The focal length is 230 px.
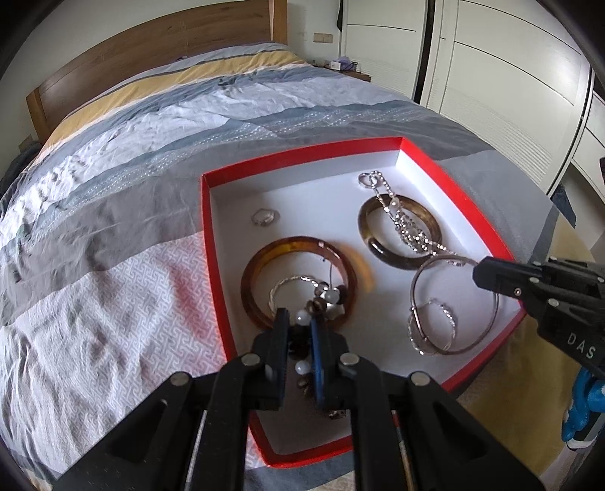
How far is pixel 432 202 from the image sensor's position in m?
0.20

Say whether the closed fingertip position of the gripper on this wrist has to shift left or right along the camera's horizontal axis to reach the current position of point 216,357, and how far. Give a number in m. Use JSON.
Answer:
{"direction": "left", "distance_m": 0.052}

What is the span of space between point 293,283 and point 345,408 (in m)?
0.10

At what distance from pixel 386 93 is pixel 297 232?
0.62 meters

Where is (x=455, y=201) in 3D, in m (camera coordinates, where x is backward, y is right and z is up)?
(-0.173, 0.142, 0.049)

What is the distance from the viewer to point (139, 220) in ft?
0.66

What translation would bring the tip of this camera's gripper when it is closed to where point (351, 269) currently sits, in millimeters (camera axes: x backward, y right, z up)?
(-24, 36, 24)

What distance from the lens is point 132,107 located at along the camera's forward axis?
578mm

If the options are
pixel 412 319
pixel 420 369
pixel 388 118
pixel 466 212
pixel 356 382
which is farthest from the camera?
pixel 388 118

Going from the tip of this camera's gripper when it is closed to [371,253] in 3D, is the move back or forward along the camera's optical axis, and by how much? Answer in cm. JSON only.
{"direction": "forward", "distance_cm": 4.3}

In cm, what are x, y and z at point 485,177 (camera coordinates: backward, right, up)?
(-25.7, 28.5, 11.8)

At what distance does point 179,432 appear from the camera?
0.148 feet

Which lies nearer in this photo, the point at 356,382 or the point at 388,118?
the point at 356,382

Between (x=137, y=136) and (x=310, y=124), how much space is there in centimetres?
38.2

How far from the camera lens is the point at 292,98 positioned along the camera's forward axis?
17.37 inches

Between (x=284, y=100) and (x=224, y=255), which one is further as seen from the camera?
(x=284, y=100)

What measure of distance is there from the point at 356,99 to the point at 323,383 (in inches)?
23.27

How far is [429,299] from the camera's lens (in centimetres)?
15.0

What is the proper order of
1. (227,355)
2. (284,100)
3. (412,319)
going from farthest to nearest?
(284,100) → (412,319) → (227,355)

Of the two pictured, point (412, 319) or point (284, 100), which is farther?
point (284, 100)

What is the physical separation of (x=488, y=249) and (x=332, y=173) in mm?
165

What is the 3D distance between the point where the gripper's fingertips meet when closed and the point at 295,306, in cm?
1.8

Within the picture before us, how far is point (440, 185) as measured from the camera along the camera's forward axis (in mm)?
185

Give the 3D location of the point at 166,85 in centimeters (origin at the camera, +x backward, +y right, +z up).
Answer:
(-71.8, -60.6, 77.1)

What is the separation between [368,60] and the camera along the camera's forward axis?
117.7 cm

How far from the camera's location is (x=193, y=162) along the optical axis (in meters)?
0.27
